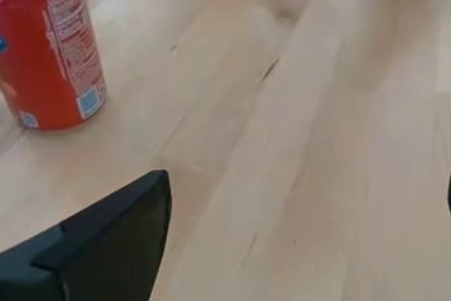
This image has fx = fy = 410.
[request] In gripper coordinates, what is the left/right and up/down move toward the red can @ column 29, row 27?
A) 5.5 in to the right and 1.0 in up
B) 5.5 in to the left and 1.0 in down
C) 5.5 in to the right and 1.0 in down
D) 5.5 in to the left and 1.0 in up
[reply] D)
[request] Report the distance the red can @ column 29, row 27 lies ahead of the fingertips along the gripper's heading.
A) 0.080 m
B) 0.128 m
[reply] B)
